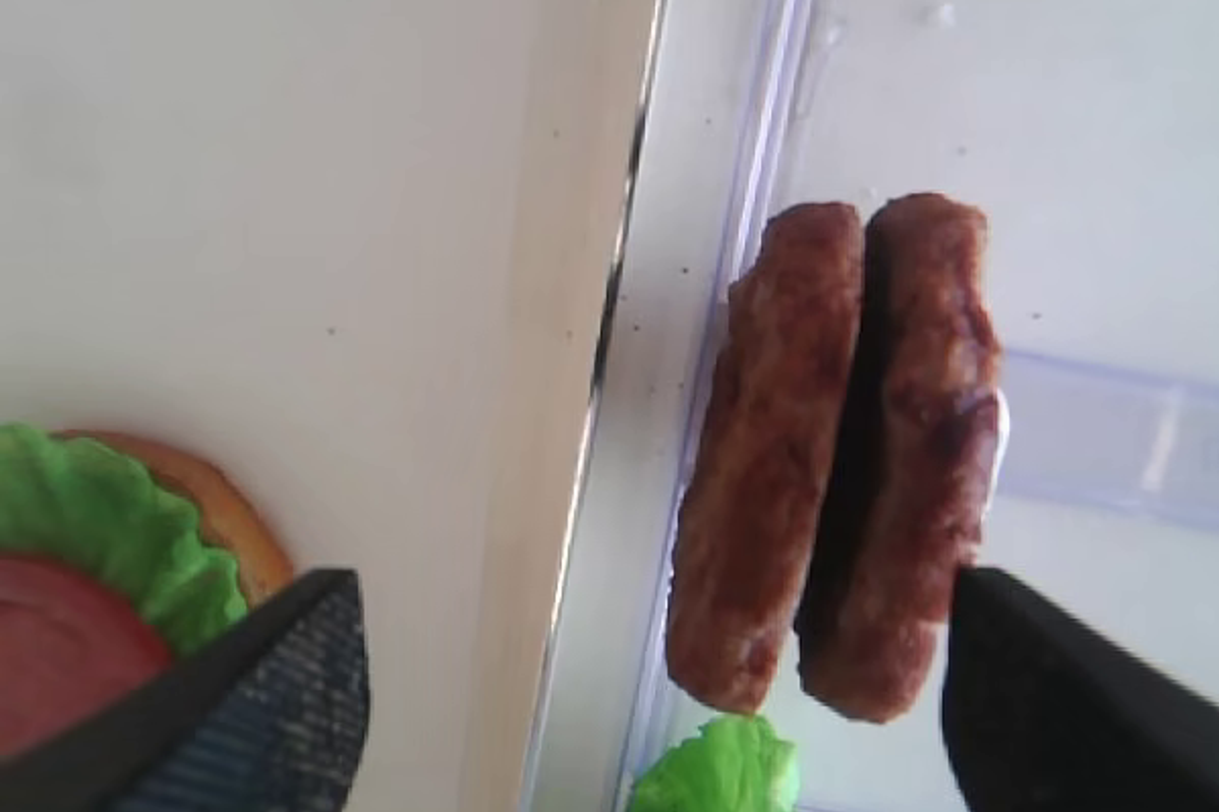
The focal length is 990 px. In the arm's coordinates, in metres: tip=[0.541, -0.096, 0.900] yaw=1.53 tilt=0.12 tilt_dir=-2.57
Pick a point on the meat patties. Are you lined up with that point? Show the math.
Meat patties: pixel (776, 442)
Going straight down, the gripper lands at: (684, 402)
Error right in the picture ≈ 0.015 m
Error up in the picture ≈ 0.018 m (measured in the arm's xy plane; from this camera angle, the point appears below the landing spot)
Picture right, in the arm's axes = (cos(yaw), sin(yaw)) = (cos(1.53), sin(1.53)) = (0.041, 0.999)
Picture up, in the arm's axes = (-sin(yaw), cos(yaw)) = (-0.999, 0.041)
Move = error right × picture right + error up × picture up = 0.015 × (0.041, 0.999) + 0.018 × (-0.999, 0.041) = (-0.017, 0.016) m
Target = tip + move = (0.541, -0.096) + (-0.017, 0.016) = (0.524, -0.080) m
Length of the move = √((-0.017)² + 0.016²) = 0.023 m
Lined up (within 0.02 m)? 0.023 ≥ 0.02, so no
